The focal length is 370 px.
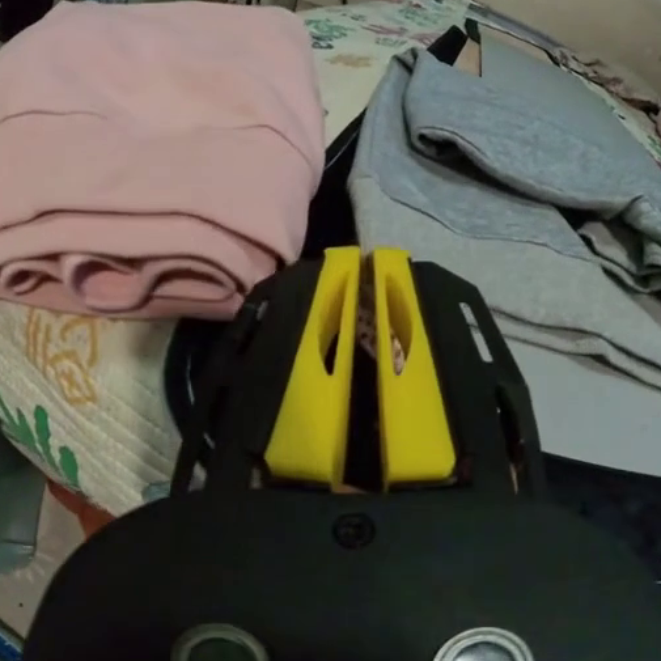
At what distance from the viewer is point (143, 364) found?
19.1 cm

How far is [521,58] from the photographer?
93.8 centimetres

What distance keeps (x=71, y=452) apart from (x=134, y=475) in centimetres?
5.9

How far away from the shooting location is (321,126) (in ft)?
0.854

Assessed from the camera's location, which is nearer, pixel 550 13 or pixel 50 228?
pixel 50 228

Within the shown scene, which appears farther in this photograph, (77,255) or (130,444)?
(130,444)

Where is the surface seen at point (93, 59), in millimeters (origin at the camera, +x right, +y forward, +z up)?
(-202, 210, 203)

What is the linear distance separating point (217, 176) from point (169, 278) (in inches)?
2.21

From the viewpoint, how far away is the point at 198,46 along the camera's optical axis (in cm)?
26.2

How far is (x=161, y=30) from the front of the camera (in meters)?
0.272

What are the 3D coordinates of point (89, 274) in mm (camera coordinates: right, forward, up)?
(-120, 161, 22)

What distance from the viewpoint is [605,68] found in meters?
1.197

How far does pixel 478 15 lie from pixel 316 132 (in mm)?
2165

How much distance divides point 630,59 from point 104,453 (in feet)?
9.353

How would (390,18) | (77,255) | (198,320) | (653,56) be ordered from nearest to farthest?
(77,255)
(198,320)
(390,18)
(653,56)

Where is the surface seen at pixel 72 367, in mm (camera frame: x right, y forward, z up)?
(-151, 192, -29)

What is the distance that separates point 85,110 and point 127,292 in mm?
135

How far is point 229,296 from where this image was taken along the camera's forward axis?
17.5cm

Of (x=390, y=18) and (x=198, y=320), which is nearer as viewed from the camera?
(x=198, y=320)

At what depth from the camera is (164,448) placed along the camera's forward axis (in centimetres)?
19.4

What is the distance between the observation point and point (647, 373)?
0.211 m

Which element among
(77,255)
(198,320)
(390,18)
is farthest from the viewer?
(390,18)

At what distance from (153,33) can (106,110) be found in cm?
16.8
